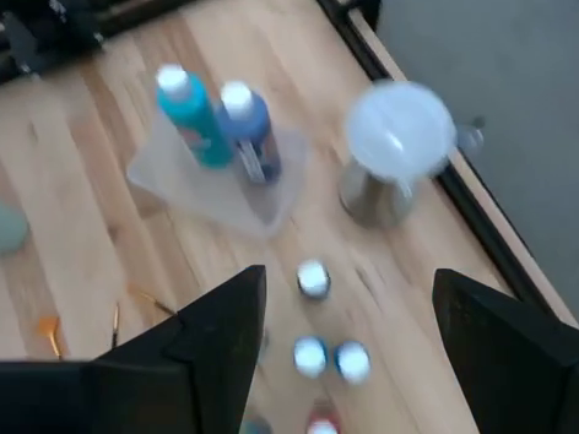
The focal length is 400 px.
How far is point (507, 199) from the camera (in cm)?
140.2
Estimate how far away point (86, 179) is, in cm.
52.6
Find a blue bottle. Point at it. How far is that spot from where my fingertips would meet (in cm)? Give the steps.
Where the fingertips would meet: at (353, 282), depth ≈ 10.9 cm
Blue bottle: at (182, 96), depth ≈ 38.3 cm
Forward = object depth − fingertip depth = 38.3 − 10.9 = 27.4 cm
Right of the fingertips ≈ -13.9 cm
Down from the fingertips ≈ -13.4 cm
Distance = √(forward² + right² + down²) = √(27.4² + (-13.9)² + (-13.4)²) = 33.5 cm
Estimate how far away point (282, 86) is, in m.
0.561
